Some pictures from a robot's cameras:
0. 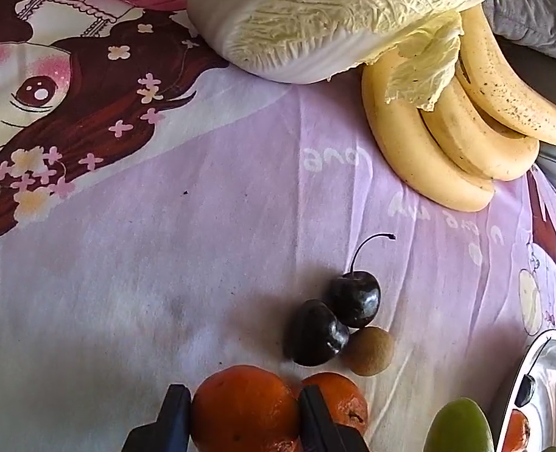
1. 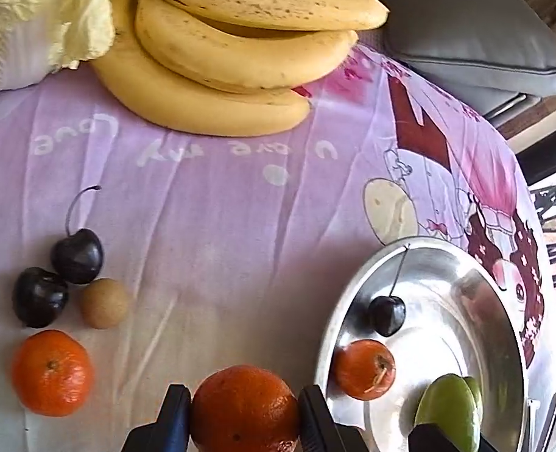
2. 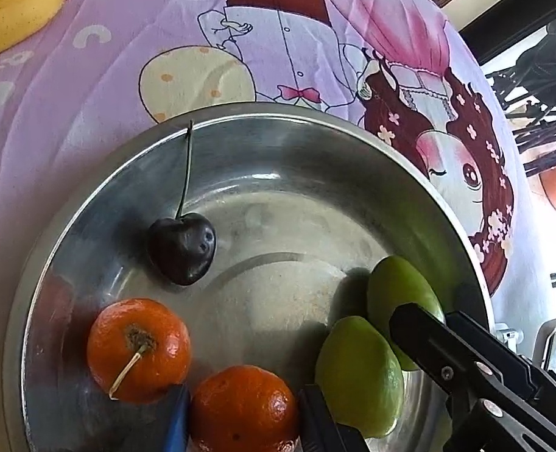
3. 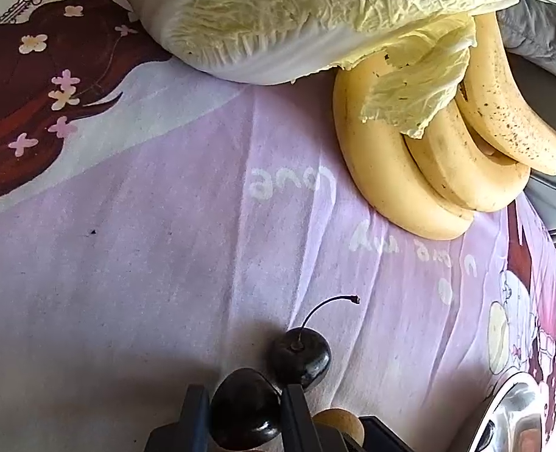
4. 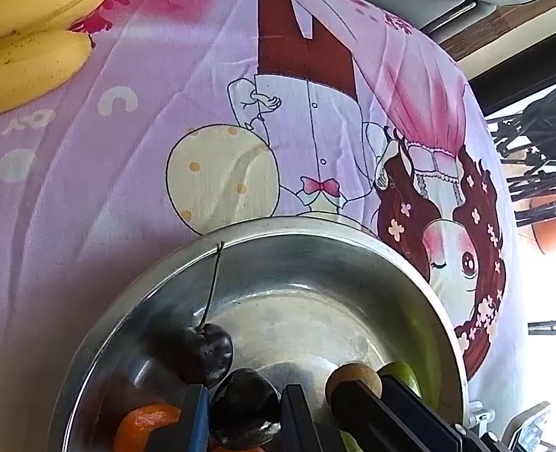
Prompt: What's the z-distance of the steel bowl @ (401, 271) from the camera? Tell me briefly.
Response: 0.193 m.

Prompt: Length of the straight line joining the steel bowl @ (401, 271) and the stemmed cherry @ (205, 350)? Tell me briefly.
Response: Close to 0.112 m.

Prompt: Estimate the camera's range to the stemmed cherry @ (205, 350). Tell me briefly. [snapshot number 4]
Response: Its depth is about 0.141 m.

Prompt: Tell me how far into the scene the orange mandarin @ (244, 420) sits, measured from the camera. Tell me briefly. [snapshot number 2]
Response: About 0.098 m.

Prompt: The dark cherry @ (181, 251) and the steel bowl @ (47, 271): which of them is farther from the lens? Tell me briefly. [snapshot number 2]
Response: The dark cherry, it's more distant.

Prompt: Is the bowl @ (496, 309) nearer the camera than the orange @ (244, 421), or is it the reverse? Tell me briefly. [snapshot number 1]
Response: Going with the orange.

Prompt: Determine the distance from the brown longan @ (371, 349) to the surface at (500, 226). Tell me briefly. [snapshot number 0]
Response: About 0.224 m apart.

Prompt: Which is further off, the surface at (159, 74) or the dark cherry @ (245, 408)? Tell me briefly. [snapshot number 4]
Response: The surface at (159, 74), it's more distant.

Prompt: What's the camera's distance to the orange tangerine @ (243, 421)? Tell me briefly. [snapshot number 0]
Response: 0.098 m.

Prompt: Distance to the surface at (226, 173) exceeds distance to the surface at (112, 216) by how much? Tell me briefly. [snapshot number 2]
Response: Just about 0.036 m.

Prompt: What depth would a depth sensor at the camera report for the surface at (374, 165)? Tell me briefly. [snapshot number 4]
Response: Looks like 0.246 m.

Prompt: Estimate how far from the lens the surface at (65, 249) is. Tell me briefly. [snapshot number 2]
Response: I'd estimate 0.109 m.

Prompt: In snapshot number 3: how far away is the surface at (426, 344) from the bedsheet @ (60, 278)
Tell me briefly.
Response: Roughly 0.205 m.

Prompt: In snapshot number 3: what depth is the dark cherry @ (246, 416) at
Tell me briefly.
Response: Roughly 0.111 m from the viewpoint.

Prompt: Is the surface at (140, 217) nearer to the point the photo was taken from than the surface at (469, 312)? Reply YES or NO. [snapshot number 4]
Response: YES

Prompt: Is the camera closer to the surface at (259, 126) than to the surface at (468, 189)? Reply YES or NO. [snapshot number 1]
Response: YES

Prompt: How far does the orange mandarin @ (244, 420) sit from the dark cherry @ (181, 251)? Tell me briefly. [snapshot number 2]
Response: My estimate is 0.067 m.

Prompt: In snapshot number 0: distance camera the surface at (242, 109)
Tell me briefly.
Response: Maybe 0.201 m.

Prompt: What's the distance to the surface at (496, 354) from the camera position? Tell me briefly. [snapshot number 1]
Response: About 0.284 m.

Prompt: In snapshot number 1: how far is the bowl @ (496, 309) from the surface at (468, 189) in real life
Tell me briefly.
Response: Looks like 0.145 m.

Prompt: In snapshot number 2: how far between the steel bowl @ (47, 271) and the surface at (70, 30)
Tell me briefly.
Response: My estimate is 0.148 m.

